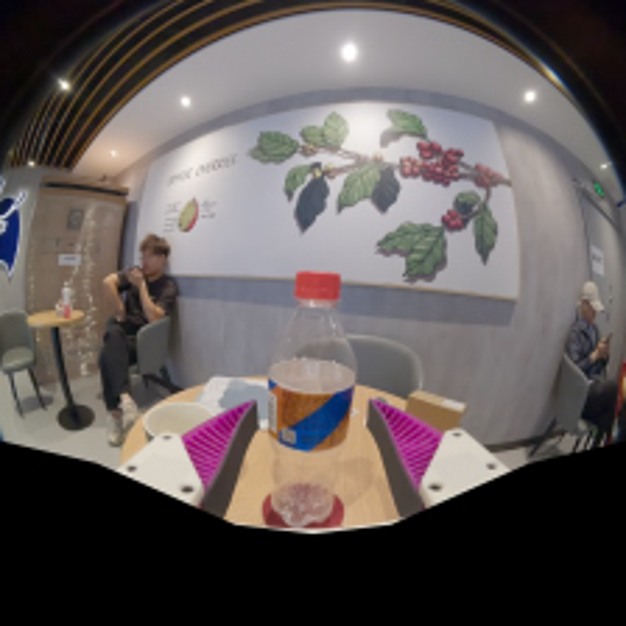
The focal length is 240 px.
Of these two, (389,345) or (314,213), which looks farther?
(314,213)

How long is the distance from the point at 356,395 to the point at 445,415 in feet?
0.81

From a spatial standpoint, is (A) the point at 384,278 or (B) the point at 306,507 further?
(A) the point at 384,278

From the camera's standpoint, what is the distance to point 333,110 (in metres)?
1.18

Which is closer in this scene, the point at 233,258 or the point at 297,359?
the point at 297,359

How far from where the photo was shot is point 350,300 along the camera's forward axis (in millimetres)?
1321

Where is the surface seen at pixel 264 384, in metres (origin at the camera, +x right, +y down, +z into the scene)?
(-0.117, 0.172, 0.560)

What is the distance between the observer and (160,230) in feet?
5.67

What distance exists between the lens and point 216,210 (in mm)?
1509

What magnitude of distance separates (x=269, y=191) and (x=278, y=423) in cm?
148.7

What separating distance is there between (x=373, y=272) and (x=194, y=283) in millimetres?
1275

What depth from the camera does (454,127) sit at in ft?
3.18

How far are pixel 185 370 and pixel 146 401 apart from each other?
1.698ft

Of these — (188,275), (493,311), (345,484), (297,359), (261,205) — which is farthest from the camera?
(188,275)

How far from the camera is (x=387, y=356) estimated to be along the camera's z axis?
1.12 meters

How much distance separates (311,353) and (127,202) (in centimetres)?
305.0

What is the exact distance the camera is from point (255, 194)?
1400 mm

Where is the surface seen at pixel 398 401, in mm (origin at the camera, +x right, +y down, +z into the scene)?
(193, 201, 506)

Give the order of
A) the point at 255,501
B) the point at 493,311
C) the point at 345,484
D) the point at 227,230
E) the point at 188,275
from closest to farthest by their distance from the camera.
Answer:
the point at 255,501 < the point at 345,484 < the point at 493,311 < the point at 227,230 < the point at 188,275

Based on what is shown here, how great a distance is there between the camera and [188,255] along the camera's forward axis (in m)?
1.63

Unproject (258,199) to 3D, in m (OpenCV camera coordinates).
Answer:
(-0.343, -0.704, 1.397)

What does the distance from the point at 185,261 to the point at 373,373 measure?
1.51 meters

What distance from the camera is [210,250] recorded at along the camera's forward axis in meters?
1.55
